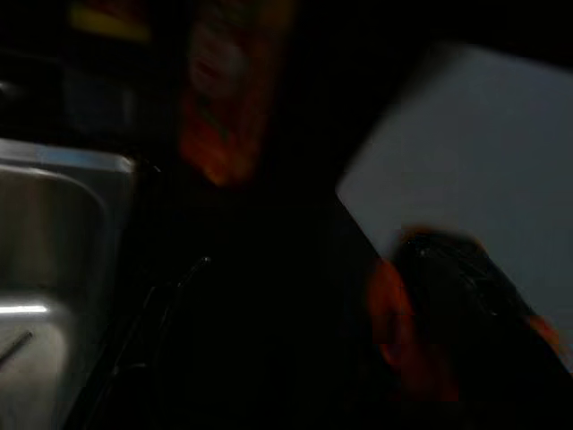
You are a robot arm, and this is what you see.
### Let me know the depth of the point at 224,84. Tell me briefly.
Somewhere near 342 millimetres.

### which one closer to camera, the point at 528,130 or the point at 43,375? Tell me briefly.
The point at 528,130 is nearer the lens.

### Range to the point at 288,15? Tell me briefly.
I'd say 323 millimetres.

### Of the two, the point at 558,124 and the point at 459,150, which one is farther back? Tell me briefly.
The point at 459,150 is farther.

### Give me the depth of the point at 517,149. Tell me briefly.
It's about 269 millimetres away.

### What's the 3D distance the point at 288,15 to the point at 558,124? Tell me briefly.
My estimate is 229 millimetres.

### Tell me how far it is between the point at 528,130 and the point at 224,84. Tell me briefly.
I get 255 millimetres.

